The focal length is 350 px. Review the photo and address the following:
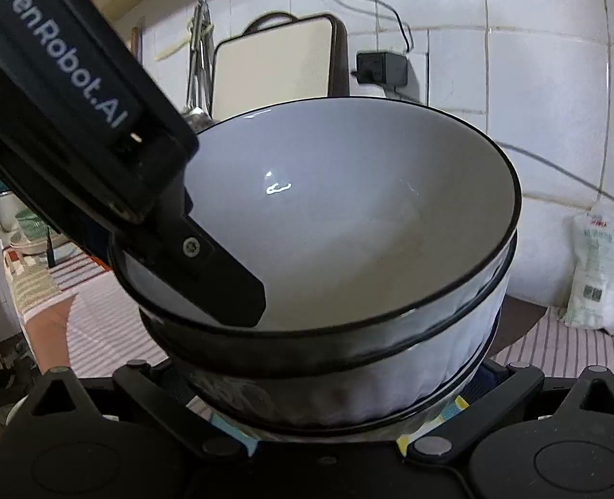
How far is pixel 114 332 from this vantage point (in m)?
0.347

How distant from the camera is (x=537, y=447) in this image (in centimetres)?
4.4

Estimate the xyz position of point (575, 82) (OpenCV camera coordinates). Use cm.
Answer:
(30.1, -19.5, 28.4)

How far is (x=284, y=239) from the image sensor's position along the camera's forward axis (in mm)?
137

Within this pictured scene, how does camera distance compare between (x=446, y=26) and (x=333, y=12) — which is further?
(x=333, y=12)

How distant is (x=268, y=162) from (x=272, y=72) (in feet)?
1.456

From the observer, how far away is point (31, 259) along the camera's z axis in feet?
1.837

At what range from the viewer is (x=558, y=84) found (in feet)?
0.982

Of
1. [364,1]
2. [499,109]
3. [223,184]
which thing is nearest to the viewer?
[223,184]

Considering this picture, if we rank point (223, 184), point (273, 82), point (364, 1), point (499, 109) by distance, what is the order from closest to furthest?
point (223, 184), point (499, 109), point (364, 1), point (273, 82)

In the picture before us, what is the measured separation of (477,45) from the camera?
344 mm

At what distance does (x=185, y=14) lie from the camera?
62.5 cm

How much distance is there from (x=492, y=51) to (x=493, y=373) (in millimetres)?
406

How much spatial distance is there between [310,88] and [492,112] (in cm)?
24.9

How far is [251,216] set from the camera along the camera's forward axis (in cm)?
13.5

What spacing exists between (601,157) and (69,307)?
68.4 cm

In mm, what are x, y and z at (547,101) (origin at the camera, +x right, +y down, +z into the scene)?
(274, -174, 315)

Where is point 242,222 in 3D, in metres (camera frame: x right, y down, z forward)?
(-0.024, -0.010, 0.132)

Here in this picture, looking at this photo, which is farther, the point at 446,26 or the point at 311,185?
the point at 446,26

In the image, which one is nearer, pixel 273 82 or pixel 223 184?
pixel 223 184

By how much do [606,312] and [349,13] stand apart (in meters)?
0.511

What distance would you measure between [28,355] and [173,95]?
782 mm

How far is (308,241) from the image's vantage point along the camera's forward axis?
137 millimetres
